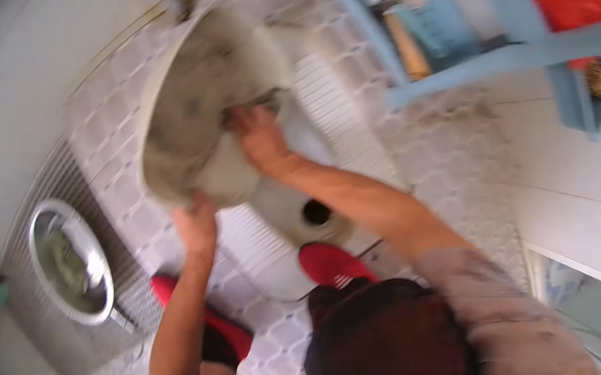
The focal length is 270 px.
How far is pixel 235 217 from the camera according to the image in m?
0.51

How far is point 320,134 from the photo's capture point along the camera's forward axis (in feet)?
1.64

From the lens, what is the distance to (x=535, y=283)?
68.2 cm

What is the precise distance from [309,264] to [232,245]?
0.15 metres

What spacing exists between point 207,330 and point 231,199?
0.839 ft

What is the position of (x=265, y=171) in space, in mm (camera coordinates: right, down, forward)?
(-58, -26, 443)

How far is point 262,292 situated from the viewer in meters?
0.51

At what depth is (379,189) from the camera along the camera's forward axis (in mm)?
335

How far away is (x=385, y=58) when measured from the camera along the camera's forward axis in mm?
440

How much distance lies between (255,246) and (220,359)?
24.2 cm

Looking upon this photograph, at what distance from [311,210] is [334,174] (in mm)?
279

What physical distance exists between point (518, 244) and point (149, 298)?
45.31 inches

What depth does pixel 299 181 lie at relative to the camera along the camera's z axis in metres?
0.41

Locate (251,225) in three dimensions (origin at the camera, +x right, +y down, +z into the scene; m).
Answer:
(-0.095, 0.074, 0.509)

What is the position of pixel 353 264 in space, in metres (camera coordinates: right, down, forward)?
(0.098, 0.147, 0.490)

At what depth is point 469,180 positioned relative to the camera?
0.53m

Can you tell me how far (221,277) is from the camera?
504 millimetres
